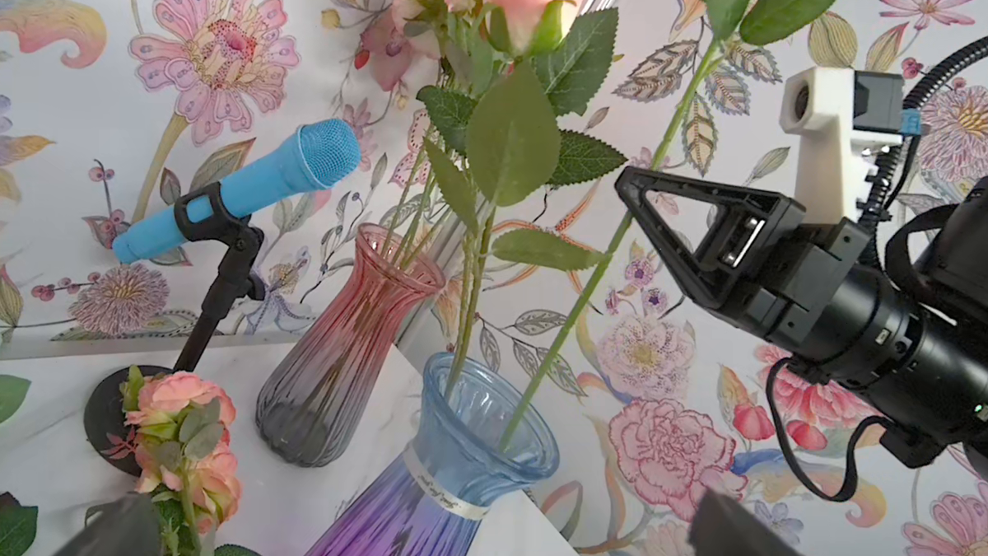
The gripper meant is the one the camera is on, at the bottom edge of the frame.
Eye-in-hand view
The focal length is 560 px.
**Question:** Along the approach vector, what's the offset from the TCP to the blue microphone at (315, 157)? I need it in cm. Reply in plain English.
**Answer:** The fingertips would come level with the blue microphone at (315, 157) after a forward move of 31.5 cm.

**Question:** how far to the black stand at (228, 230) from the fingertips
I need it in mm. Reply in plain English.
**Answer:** The black stand at (228, 230) lies roughly 381 mm from the fingertips.

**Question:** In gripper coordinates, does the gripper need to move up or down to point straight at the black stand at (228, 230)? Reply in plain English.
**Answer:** In the tool frame, the vertical direction toward the black stand at (228, 230) is down.

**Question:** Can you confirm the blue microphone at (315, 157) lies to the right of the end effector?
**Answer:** No

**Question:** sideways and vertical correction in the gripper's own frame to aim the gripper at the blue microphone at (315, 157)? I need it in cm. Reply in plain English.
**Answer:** The sideways and vertical offset from the gripper's axis to the blue microphone at (315, 157) is 8.0 cm to the left and 5.8 cm down.

